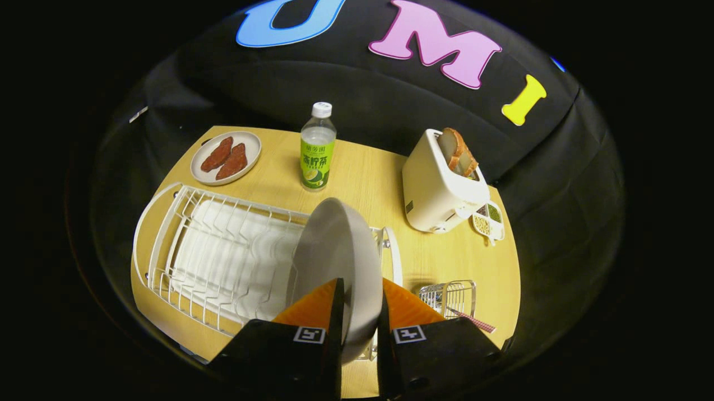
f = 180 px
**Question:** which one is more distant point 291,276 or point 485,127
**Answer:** point 485,127

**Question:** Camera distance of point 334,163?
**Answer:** roughly 44.8 cm

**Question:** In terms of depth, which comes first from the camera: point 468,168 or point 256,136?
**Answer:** point 468,168

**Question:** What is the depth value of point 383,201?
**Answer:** roughly 40.7 cm

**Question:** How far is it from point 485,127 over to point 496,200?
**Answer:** roughly 30.8 cm

